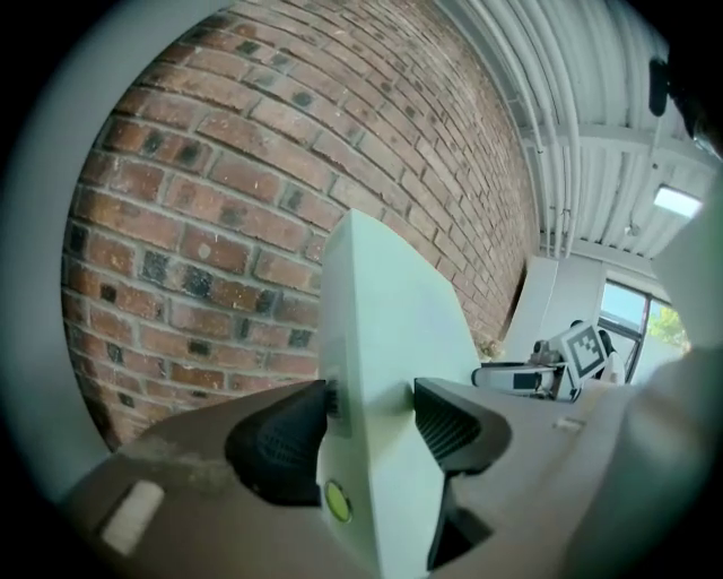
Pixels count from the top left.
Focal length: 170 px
1. Give me the depth of the spot at pixel (324,184).
[A] 26.2 centimetres [B] 40.8 centimetres [C] 63.7 centimetres
[A]
2. Check which of the spot at pixel (319,207) and the spot at pixel (339,345) is farther from the camera.
[A] the spot at pixel (339,345) [B] the spot at pixel (319,207)
[B]
3. Which is nearer to the camera, would you say: the spot at pixel (354,369) or the spot at pixel (261,348)?
[A] the spot at pixel (354,369) [B] the spot at pixel (261,348)
[A]
4. Is the spot at pixel (298,141) nearer the camera than the spot at pixel (251,390) is?
[A] No [B] Yes
[B]
5. Give the 3D distance separating the spot at pixel (261,348) and the spot at pixel (319,207).
[A] 101.5 centimetres [B] 65.7 centimetres [C] 27.5 centimetres [D] 42.5 centimetres
[C]
6. Find the real distance, not the image one, between the spot at pixel (354,369) and the spot at pixel (251,390).
[A] 72.1 centimetres [B] 152.5 centimetres [C] 34.1 centimetres
[C]
